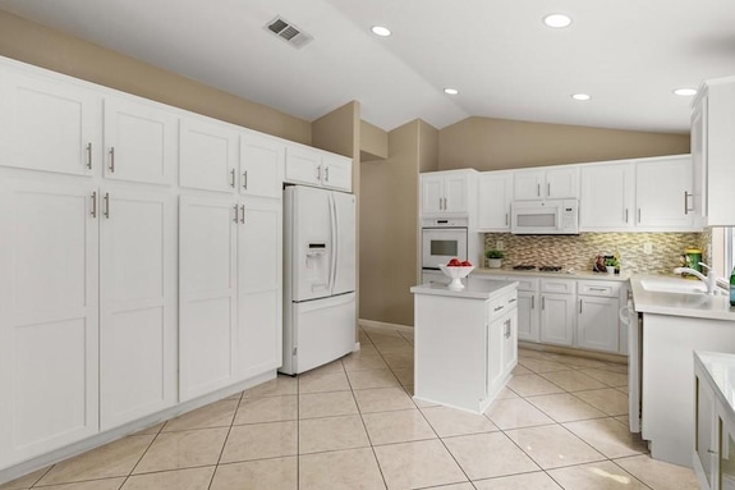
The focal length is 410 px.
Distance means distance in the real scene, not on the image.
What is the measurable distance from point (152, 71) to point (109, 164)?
1317 mm

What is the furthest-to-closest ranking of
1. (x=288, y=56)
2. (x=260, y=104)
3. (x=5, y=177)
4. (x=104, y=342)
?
(x=260, y=104) > (x=288, y=56) > (x=104, y=342) > (x=5, y=177)

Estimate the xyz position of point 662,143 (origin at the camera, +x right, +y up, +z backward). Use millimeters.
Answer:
(3257, 1113, -4399)

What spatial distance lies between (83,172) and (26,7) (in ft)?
3.92

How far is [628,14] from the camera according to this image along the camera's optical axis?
2.16m

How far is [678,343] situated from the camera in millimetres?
2264

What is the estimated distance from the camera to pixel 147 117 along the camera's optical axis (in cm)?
270

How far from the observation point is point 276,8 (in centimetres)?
290

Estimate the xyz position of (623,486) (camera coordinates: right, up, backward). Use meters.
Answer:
(1.33, -1.25, -2.08)

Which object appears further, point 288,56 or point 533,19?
point 288,56

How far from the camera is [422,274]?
545 cm

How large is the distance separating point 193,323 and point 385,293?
124 inches

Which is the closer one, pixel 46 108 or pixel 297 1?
pixel 46 108

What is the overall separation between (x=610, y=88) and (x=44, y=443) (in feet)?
15.0

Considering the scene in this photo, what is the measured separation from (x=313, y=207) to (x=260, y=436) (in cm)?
200

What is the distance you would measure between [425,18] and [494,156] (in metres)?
3.04

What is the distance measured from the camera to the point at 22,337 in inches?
85.7

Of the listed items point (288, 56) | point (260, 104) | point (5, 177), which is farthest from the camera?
point (260, 104)

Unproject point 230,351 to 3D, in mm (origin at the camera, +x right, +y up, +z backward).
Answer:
(-1085, -845, -3311)

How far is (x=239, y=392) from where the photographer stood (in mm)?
3465

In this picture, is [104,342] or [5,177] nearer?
[5,177]

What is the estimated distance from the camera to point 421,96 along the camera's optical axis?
4.73 meters

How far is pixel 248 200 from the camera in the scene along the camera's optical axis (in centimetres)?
339
